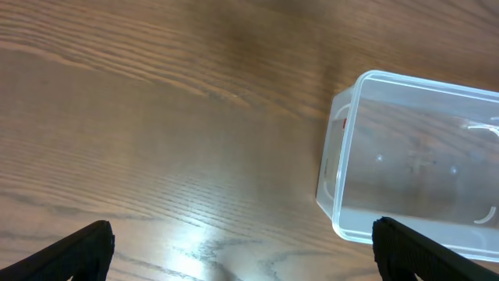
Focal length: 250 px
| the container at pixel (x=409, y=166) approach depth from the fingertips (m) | 0.252 |
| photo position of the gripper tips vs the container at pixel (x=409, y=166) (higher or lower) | lower |
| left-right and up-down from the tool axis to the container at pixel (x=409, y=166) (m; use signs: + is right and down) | [0.238, 0.129] |
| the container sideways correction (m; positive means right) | 0.238 |
